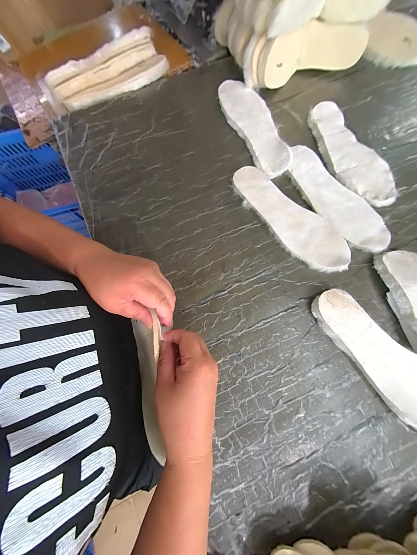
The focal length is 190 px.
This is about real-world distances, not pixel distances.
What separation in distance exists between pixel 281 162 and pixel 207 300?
32.6cm

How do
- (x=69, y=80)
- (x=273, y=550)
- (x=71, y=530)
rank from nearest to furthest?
(x=71, y=530) < (x=273, y=550) < (x=69, y=80)

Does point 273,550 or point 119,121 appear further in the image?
point 119,121

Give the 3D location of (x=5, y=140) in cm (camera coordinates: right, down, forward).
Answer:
(-79.9, -54.3, 73.3)

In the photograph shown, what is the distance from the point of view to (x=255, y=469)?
0.28m

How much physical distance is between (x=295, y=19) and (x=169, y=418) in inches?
27.05

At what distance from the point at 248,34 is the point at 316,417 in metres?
0.75

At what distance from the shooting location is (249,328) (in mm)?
329

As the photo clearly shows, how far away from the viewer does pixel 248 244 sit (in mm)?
369

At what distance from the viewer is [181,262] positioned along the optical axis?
0.36m

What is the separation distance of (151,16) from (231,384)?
3.417ft

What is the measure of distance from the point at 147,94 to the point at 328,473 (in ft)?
2.75

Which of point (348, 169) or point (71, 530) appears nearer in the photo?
point (71, 530)

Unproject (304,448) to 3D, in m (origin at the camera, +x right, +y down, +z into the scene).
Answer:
(0.145, 0.259, 0.281)

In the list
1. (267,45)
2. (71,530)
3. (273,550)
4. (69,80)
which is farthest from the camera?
(69,80)

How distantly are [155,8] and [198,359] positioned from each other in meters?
0.99

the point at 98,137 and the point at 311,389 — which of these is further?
the point at 98,137

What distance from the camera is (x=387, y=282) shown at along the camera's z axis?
32.8 cm

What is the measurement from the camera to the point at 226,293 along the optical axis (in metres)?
0.34

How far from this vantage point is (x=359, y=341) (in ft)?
1.00

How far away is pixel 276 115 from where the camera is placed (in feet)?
1.46

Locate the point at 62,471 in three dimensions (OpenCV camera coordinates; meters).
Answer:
(-0.111, 0.148, 0.142)

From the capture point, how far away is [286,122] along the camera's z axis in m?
0.44
